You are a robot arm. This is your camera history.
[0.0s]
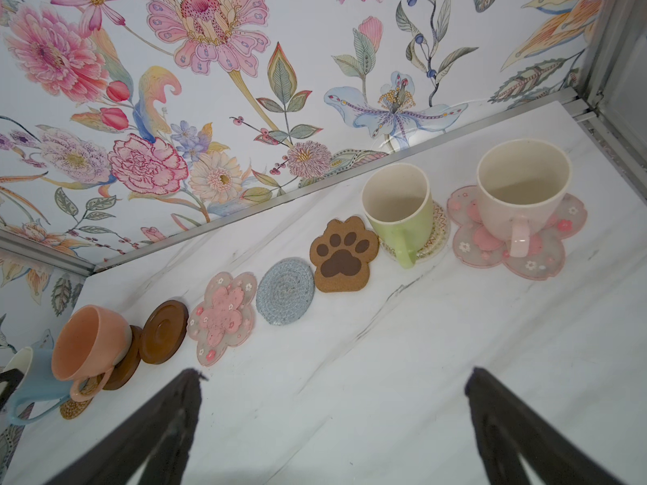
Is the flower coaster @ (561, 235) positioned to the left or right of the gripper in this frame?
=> right
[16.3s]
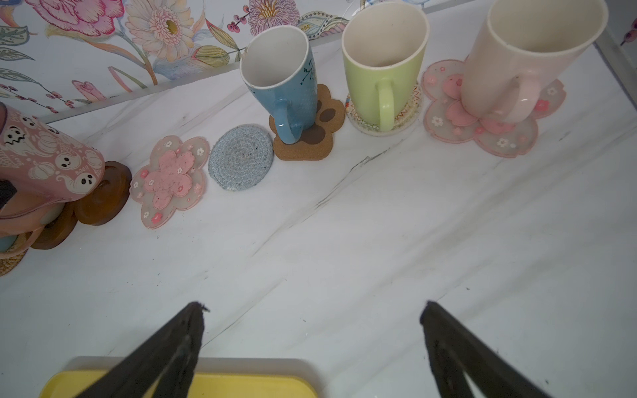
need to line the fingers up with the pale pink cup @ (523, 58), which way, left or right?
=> right
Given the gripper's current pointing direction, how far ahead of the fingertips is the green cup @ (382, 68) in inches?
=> 7
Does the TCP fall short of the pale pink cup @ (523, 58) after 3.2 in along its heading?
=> yes
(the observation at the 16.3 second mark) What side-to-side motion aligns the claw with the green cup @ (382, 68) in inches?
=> right: 3
